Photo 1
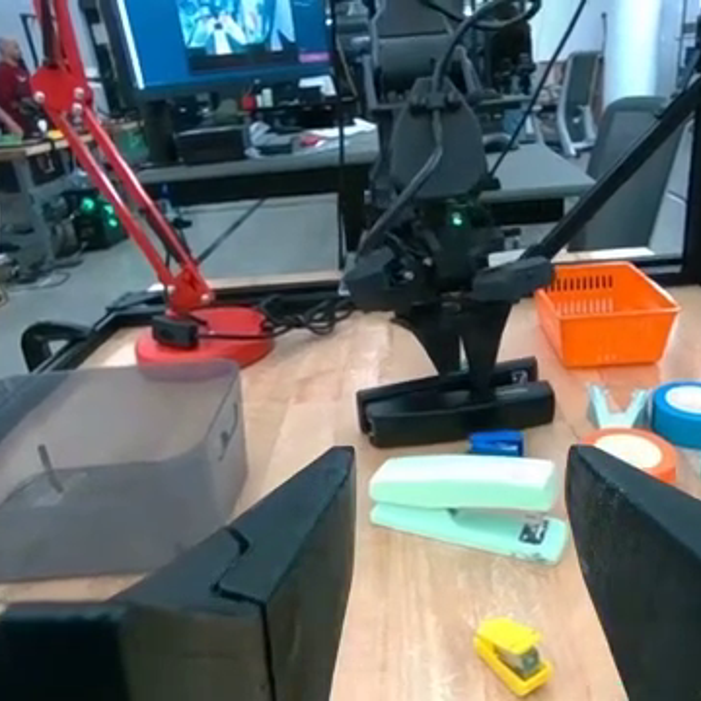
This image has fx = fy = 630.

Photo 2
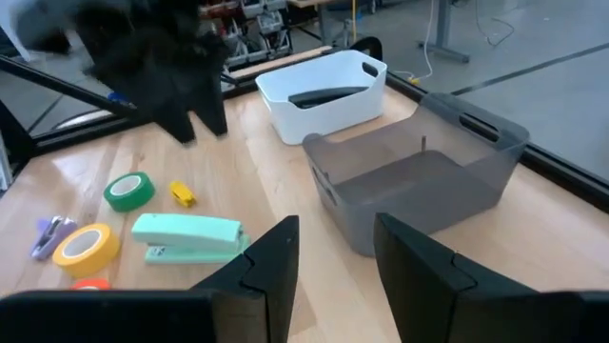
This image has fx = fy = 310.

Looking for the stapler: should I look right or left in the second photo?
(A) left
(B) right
(A)
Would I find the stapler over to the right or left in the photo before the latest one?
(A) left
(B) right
(B)
